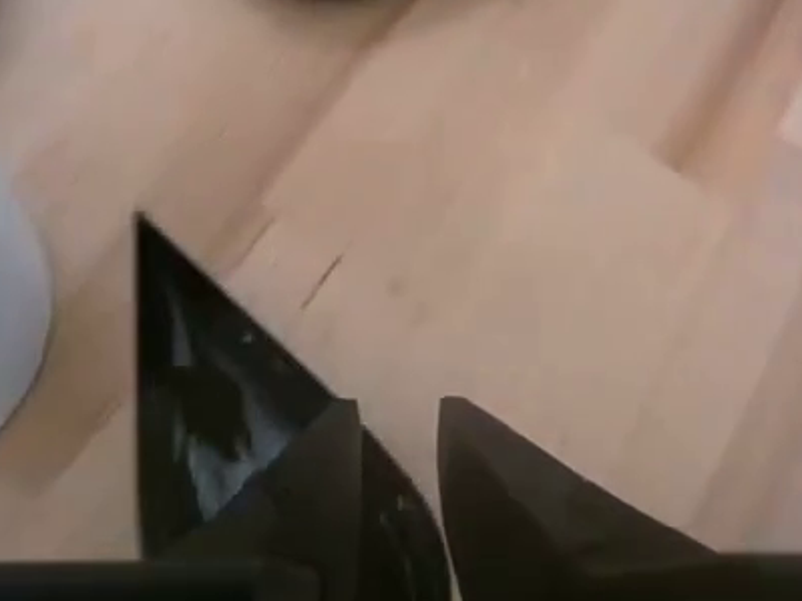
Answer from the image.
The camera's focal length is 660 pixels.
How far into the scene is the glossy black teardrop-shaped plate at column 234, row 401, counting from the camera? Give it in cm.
12.2 cm

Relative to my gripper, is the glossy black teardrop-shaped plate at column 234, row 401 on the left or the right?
left

